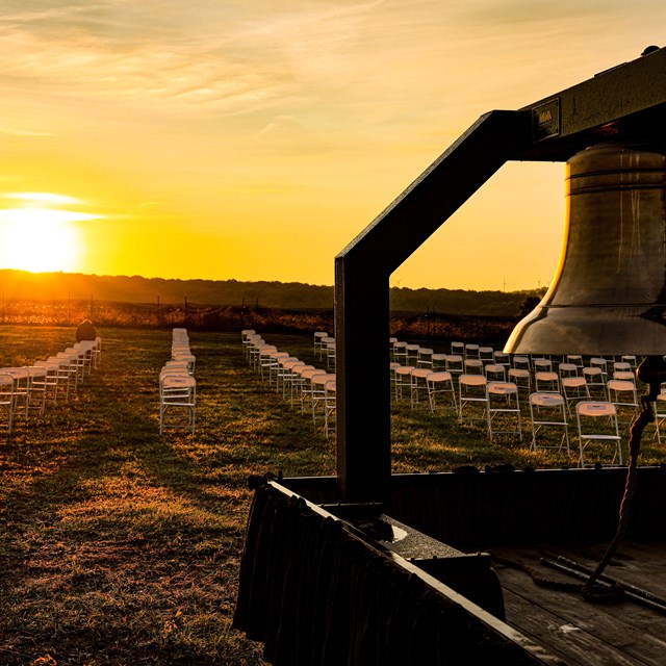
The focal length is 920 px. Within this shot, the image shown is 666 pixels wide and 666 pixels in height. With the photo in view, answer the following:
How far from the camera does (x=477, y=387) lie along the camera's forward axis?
22.7 metres

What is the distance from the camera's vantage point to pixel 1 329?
4066 cm

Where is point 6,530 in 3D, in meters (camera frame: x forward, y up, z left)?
(8.21, -1.75, 2.90)

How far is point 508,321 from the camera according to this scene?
35.9 metres

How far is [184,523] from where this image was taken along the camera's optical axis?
847cm

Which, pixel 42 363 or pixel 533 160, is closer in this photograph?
pixel 533 160

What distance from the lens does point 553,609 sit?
12.6 ft

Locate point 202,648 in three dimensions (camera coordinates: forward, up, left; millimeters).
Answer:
(5617, -1919, 793)

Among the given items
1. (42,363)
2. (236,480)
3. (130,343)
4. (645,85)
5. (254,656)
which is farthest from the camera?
(130,343)

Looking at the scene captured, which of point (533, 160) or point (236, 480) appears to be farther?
point (236, 480)

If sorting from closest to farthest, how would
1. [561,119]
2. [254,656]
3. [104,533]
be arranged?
[561,119]
[254,656]
[104,533]

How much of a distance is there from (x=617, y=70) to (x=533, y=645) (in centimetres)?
198

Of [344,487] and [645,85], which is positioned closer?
[645,85]

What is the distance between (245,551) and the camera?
4.03 meters

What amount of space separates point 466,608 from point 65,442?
11.6 m

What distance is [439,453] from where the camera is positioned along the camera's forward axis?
12680 millimetres

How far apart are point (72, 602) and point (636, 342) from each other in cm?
490

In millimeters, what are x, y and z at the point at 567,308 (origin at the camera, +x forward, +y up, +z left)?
(3018, 80, -766)

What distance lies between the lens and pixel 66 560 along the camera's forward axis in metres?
7.34

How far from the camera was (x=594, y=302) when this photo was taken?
2.96 metres

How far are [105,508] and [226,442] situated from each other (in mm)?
4370

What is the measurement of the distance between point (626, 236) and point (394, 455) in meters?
9.59

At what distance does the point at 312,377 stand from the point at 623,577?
428 inches
